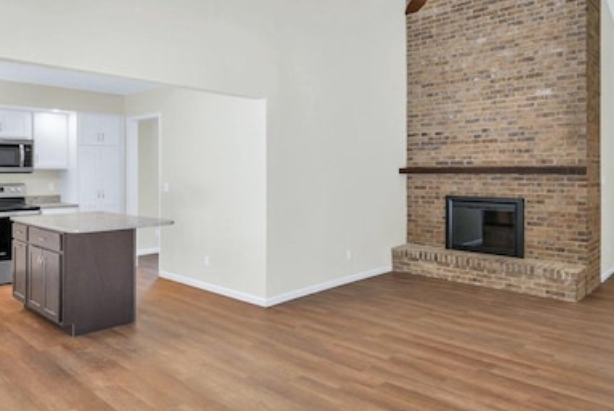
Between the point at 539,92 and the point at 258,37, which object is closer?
the point at 258,37

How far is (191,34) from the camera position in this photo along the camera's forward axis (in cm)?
394

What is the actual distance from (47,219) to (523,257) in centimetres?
509

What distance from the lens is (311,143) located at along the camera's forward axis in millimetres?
5299

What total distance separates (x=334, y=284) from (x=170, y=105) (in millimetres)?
2927

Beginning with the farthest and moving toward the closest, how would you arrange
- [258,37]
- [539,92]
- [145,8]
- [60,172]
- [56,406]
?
[60,172]
[539,92]
[258,37]
[145,8]
[56,406]

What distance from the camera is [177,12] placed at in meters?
3.80

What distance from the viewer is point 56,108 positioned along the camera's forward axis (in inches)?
262

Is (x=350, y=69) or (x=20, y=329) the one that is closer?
(x=20, y=329)

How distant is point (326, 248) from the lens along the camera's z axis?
557 centimetres

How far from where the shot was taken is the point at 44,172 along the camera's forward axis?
6803 mm

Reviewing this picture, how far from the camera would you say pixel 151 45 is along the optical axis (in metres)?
3.62

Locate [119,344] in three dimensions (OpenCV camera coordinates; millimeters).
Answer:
(-1457, 1065, 3869)

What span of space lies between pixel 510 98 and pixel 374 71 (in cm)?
164

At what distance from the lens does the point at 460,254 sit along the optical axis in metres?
5.99

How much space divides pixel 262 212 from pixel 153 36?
6.47 ft

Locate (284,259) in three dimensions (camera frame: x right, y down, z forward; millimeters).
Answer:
(-234, 536, 5074)

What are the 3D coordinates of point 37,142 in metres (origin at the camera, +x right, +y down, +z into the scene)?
(-3.59, -0.85, 6.46)

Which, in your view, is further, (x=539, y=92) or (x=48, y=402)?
(x=539, y=92)

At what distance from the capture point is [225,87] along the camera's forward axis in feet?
14.2

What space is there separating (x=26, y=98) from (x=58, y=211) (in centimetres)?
158

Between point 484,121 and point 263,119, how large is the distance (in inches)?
114

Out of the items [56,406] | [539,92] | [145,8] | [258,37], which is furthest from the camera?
[539,92]
